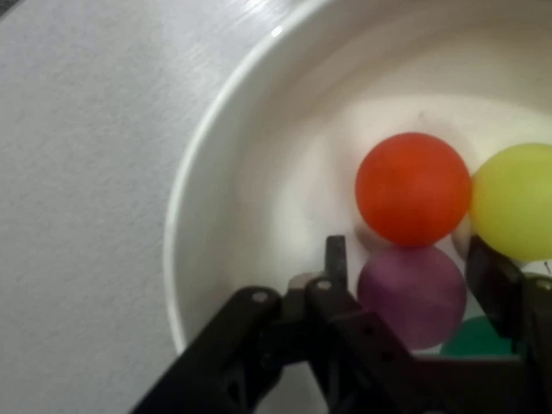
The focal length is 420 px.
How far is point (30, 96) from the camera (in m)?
0.193
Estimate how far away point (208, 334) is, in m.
0.102
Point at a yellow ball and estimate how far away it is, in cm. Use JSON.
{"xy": [534, 210], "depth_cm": 13.7}
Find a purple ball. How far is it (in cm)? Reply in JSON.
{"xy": [411, 288], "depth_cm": 15.2}
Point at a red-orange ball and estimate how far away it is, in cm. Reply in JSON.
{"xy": [414, 180], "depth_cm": 14.7}
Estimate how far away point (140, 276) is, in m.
0.207
